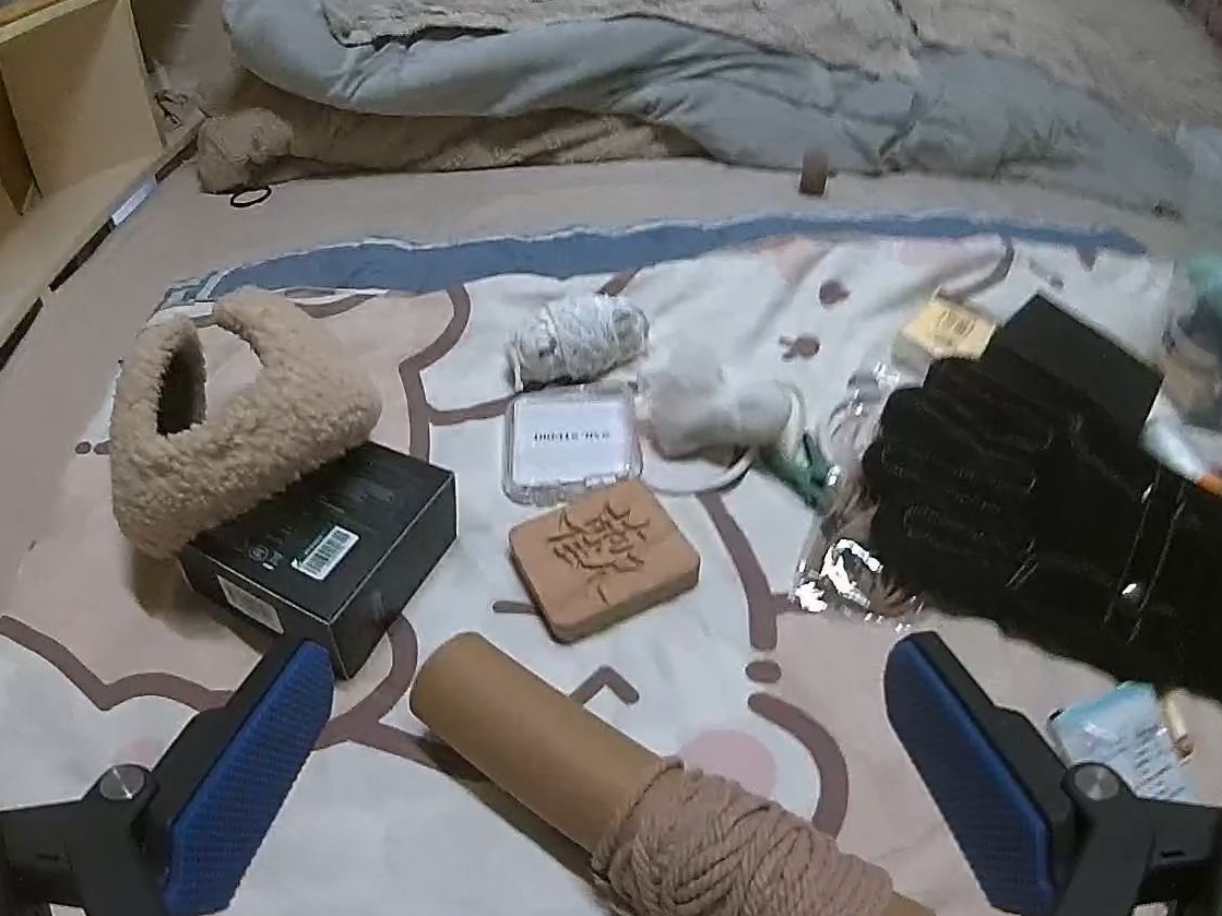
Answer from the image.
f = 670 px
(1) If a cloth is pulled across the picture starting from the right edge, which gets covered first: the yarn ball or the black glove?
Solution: the black glove
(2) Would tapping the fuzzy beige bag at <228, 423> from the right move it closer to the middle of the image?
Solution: no
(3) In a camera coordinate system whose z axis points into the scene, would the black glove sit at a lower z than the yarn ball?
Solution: yes
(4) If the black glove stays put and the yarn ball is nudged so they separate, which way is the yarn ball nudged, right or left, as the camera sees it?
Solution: left
